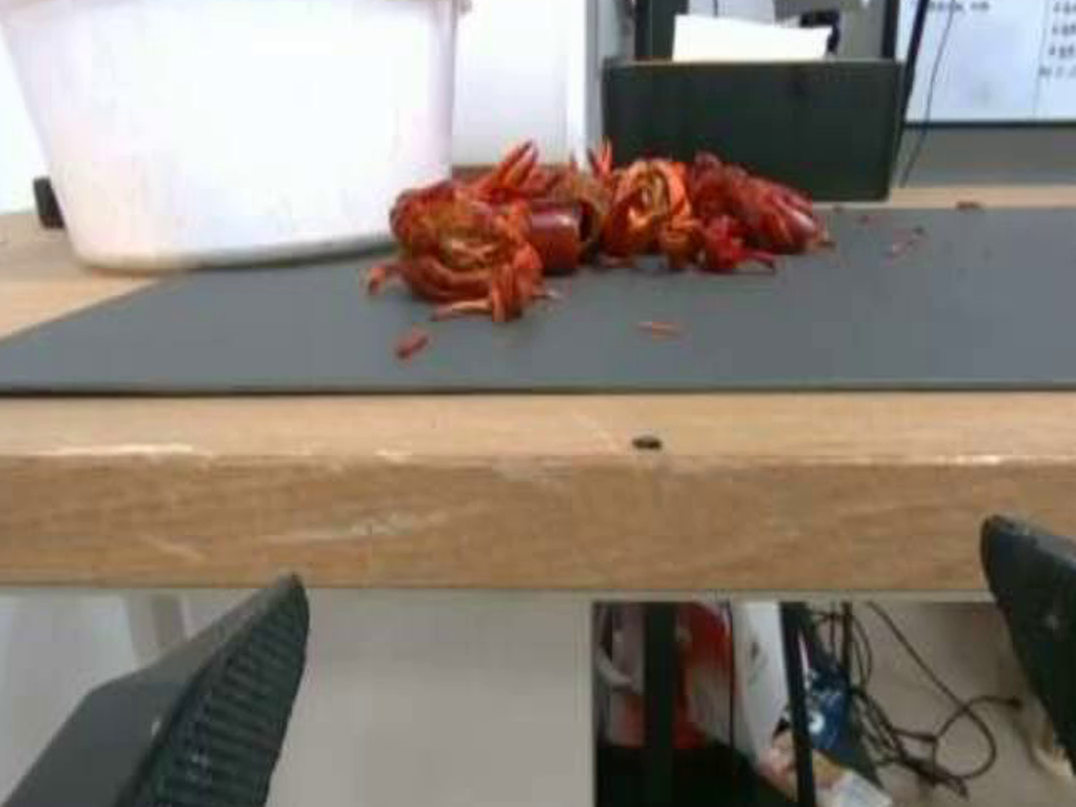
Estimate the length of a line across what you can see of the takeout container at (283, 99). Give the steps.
True span ≈ 19.0 cm
Opposite edges: (32, 119), (453, 87)
Span in the image = sqrt((453 - 32)^2 + (119 - 87)^2) = 422 px
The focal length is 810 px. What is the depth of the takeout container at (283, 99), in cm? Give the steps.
Distance from the camera = focal length * true span / span in the image = 810 * 19.0 / 422 = 36.5 cm
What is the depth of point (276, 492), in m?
0.163
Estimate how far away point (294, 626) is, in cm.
11.5
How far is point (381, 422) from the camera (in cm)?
17.6
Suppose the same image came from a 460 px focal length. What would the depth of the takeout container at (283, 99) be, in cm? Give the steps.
Distance from the camera = focal length * true span / span in the image = 460 * 19.0 / 422 = 20.7 cm
